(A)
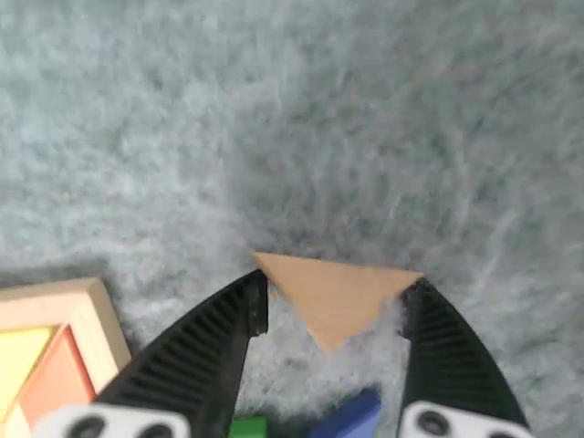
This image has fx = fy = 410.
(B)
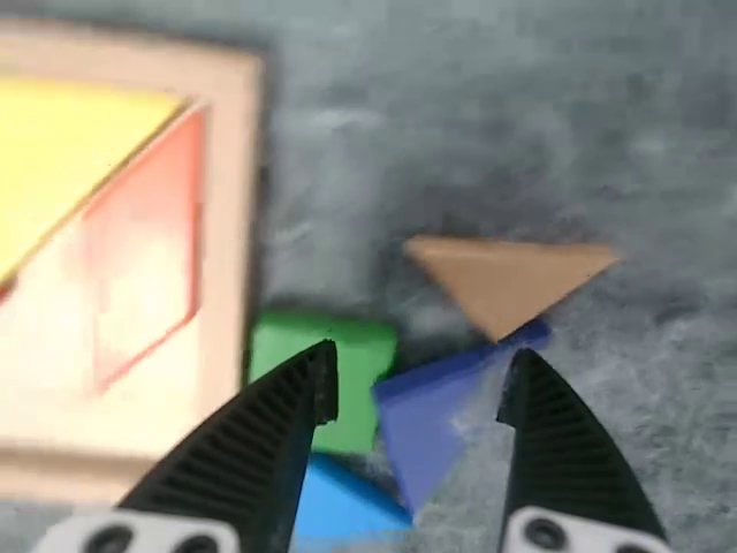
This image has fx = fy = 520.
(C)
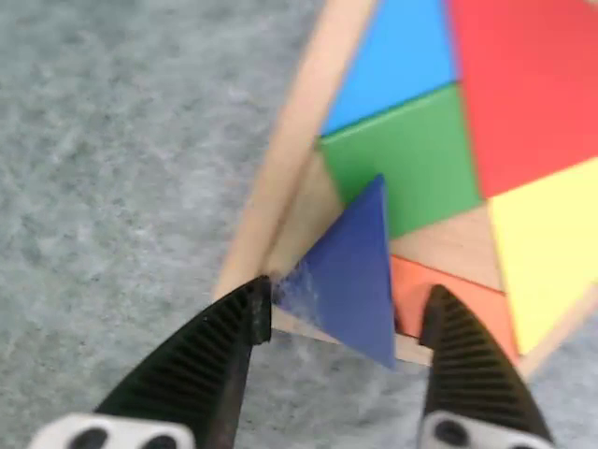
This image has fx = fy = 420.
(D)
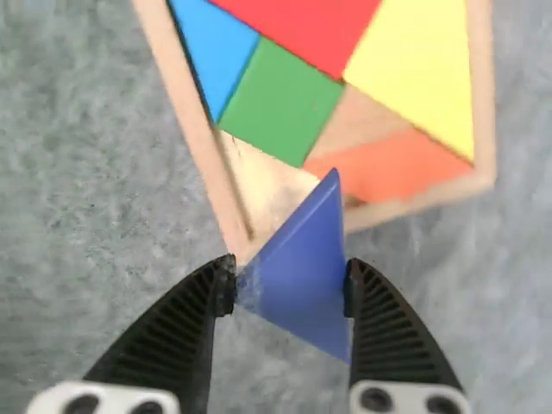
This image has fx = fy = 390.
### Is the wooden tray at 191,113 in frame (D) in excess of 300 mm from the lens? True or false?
false

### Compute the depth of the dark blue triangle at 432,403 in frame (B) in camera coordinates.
132 mm

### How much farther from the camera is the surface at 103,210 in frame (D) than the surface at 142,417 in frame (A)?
86 mm

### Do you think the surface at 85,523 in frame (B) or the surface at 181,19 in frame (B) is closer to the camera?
the surface at 85,523 in frame (B)

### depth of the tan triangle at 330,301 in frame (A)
121 mm

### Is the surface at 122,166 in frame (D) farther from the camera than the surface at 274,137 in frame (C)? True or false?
true

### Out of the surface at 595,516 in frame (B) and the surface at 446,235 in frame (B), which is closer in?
the surface at 595,516 in frame (B)

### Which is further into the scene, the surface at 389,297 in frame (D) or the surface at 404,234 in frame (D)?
the surface at 404,234 in frame (D)

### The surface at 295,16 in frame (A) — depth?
102 mm

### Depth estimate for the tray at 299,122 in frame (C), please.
107 mm

